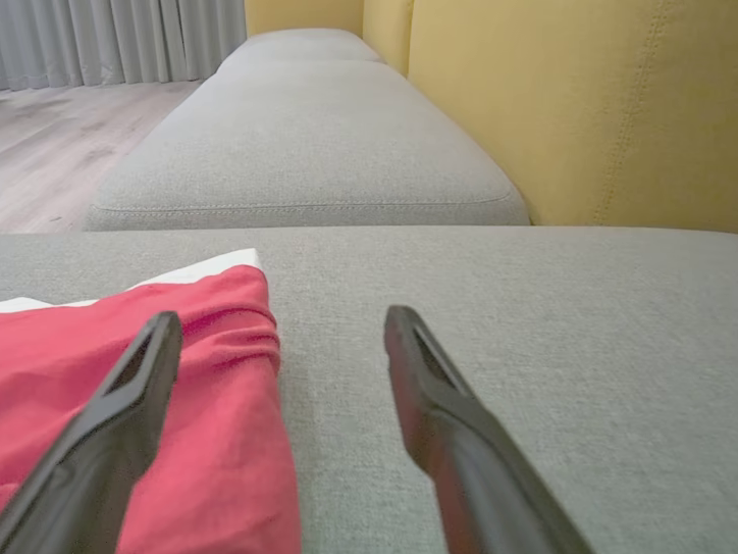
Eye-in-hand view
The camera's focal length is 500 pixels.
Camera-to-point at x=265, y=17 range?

Close to 257.1 cm.

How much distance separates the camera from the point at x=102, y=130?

It's roughly 222.7 cm from the lens.

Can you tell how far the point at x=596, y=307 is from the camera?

32.3 cm from the camera.

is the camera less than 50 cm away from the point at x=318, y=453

yes

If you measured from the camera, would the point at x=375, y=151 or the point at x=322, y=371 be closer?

The point at x=322, y=371 is nearer the lens.

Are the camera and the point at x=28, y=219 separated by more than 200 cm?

no

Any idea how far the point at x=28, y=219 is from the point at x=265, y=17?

They're about 177.4 cm apart.

